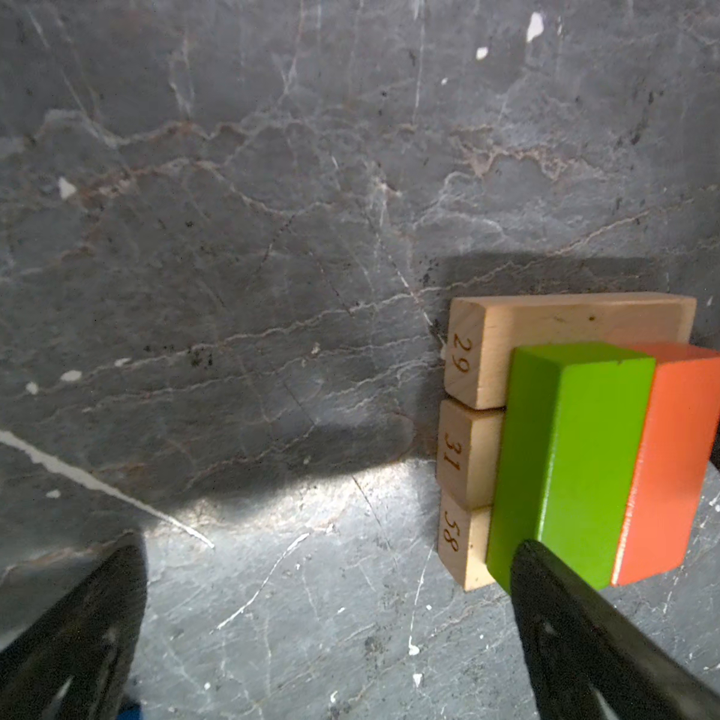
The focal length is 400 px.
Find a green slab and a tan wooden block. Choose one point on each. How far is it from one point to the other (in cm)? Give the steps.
Green slab: pixel (580, 386), depth ≈ 8.9 cm
Tan wooden block: pixel (464, 468), depth ≈ 10.5 cm
Gap across the image ≈ 3.0 cm
Depth gap = 10.5 − 8.9 = 1.6 cm
Distance = √(gap across the image² + depth gap²) = √(3.0² + 1.6²) = 3.4 cm
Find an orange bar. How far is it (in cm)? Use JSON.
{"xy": [692, 371], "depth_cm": 10.0}
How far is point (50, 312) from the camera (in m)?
0.080
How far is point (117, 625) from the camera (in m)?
0.085
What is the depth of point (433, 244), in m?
0.103
